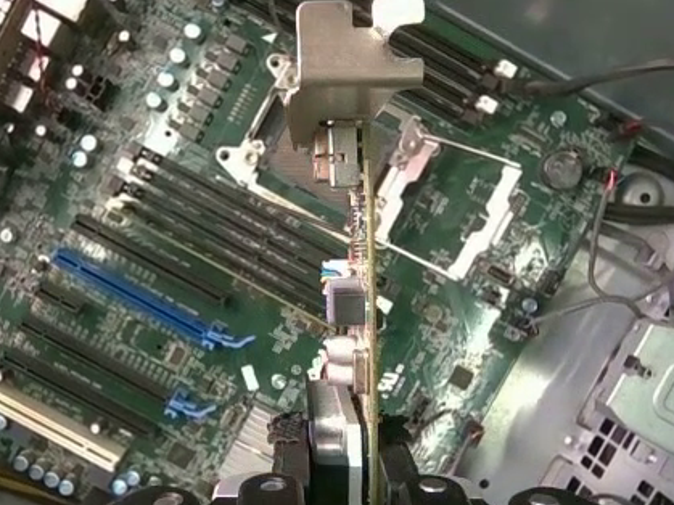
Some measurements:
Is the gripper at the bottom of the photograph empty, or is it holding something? The gripper is holding a circuit board with a metal bracket.
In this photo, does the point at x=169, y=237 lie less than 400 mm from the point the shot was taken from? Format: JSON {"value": true}
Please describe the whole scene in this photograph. The photograph looks down on a green motherboard inside a metal computer case, with long slots, capacitors and cables visible. In the foreground, a gripper at the bottom edge holds a circuit board with a metal bracket, seen edge-on. One of the long slots on the motherboard is bright blue, and another is cream-coloured.
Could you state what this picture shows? The picture shows a gripper holding an expansion-style circuit board above a green motherboard in an open computer case.
